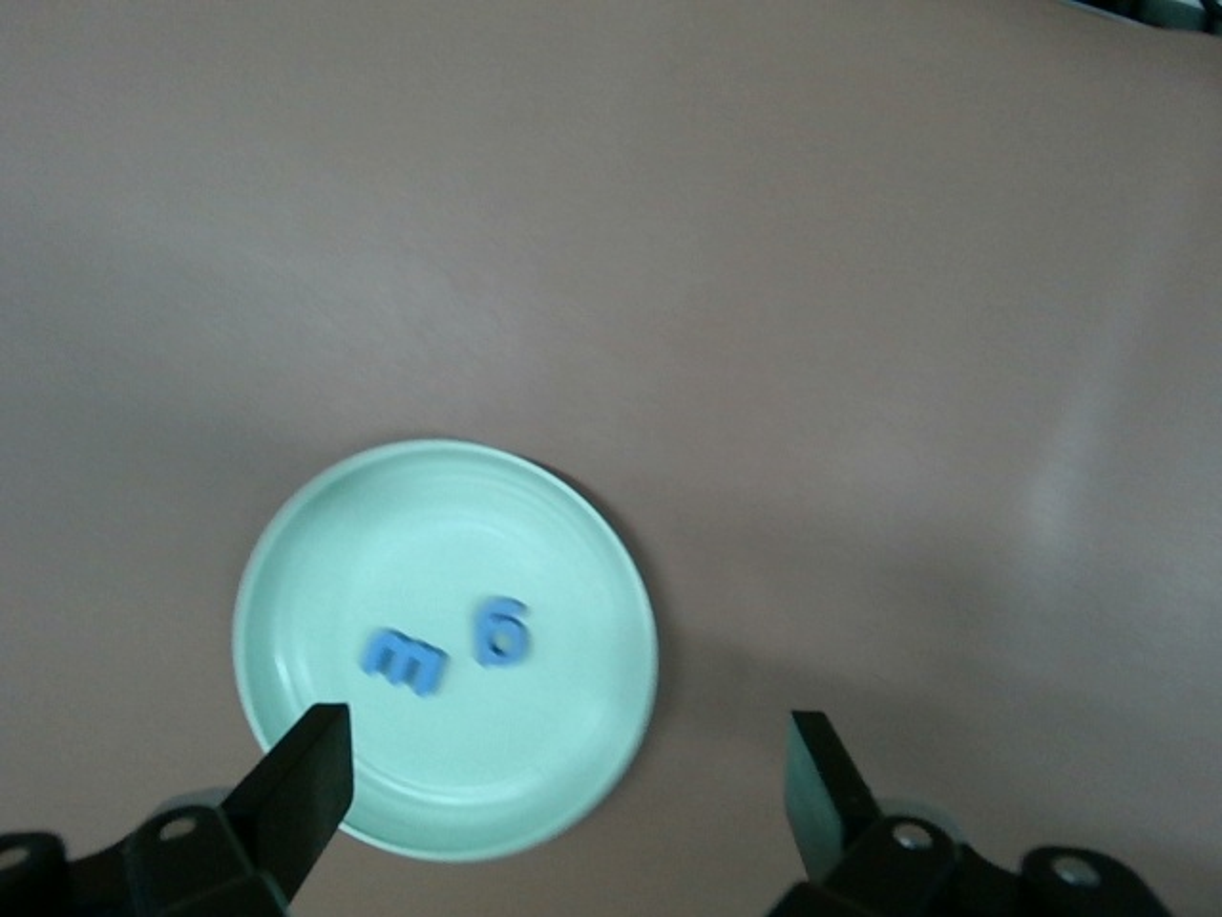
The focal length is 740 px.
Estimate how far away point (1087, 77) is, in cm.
34.9
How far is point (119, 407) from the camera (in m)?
0.375
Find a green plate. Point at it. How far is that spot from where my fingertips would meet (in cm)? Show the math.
Where the fingertips would meet: at (570, 746), depth ≈ 16.4 cm
Green plate: at (434, 587), depth ≈ 36.8 cm
Forward = object depth − fingertip depth = 36.8 − 16.4 = 20.4 cm
Right of the fingertips ≈ -8.1 cm
Down from the fingertips ≈ -0.2 cm
Distance = √(forward² + right² + down²) = √(20.4² + (-8.1)² + (-0.2)²) = 22.0 cm
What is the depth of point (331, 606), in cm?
37.0
